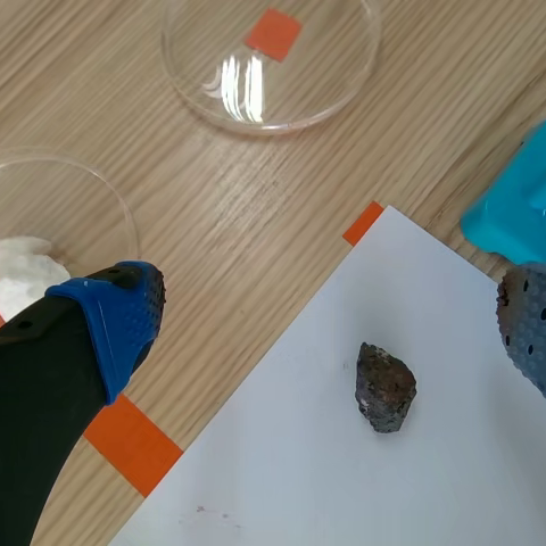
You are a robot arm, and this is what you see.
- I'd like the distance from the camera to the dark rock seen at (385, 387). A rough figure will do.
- 14 cm
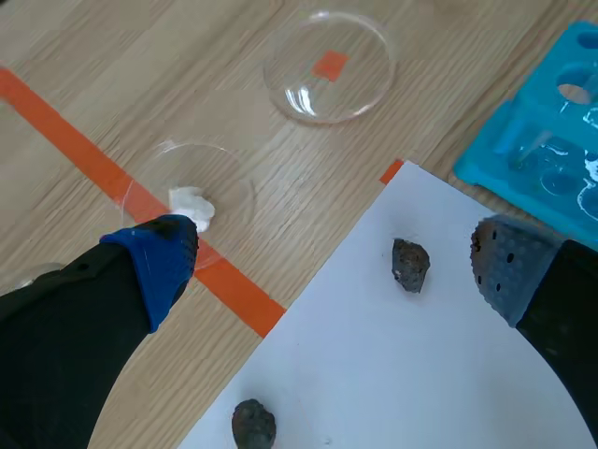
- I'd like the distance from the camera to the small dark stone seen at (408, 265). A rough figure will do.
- 19 cm
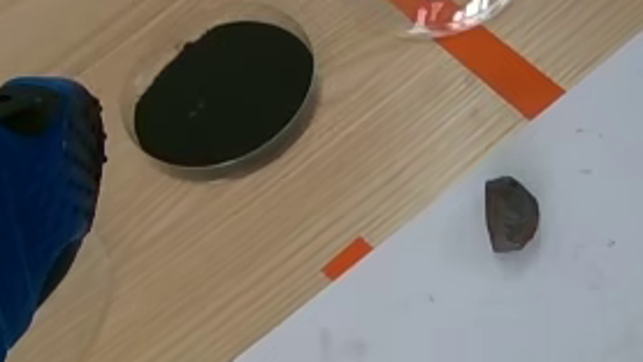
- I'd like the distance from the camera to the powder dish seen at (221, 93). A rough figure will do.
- 41 cm
